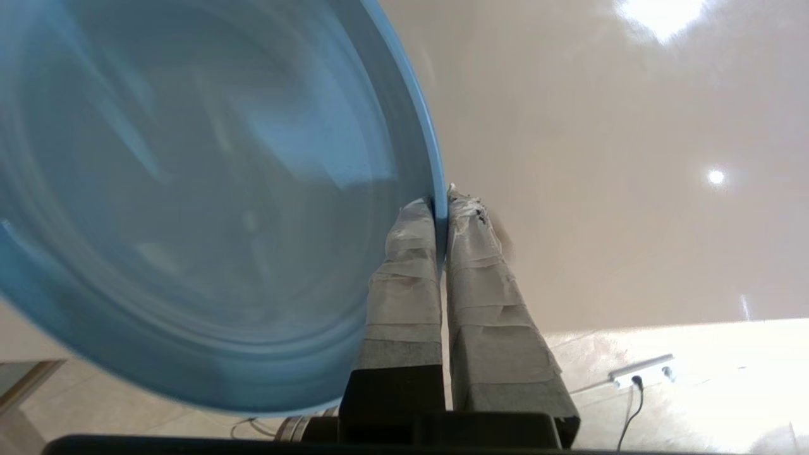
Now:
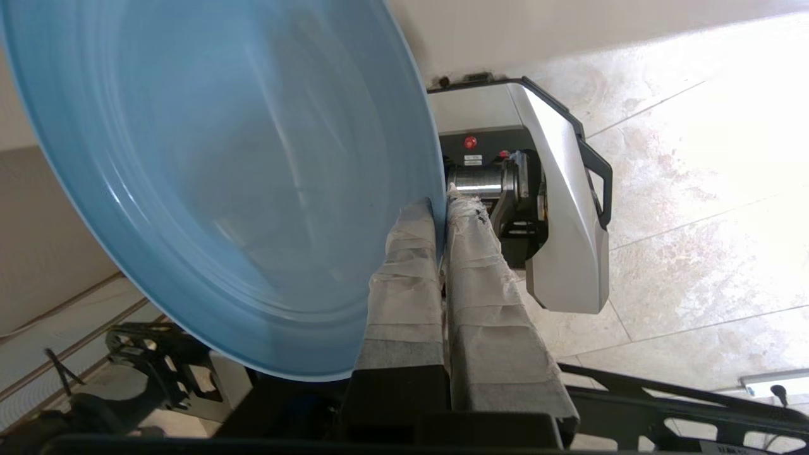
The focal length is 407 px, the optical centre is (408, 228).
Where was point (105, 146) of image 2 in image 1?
out of view
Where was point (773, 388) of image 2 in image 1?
[633, 378]
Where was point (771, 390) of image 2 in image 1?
[632, 380]
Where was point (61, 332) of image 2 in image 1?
out of view
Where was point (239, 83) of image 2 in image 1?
out of view
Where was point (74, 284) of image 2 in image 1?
out of view
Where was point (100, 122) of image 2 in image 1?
out of view
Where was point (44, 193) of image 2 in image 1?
out of view
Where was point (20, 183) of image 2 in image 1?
out of view
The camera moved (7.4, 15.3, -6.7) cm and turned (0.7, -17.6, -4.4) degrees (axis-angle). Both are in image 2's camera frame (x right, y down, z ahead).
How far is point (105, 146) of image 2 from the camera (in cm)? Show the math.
Match in image 1: out of view, so can't triangulate
Depth by eye ≈ 19.2 cm
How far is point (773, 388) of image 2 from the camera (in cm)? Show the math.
Match in image 1: (633, 378)
Lens distortion: small
Without the rotation = (633, 378) rotated by (-0.7, 17.6, 4.4) degrees = (822, 452)
Shift in y = 452 - 388 = 64 px
Pixels from centre = 452 - 228 = 224 px
Depth = (focal length · move down - pixels from centre · move ahead) / shift = (407 · 15.3 - 224 · (-6.7)) / 64 = (6227.1 - (-1500.8)) / 64 = 7727.9 / 64 = 120.7 cm
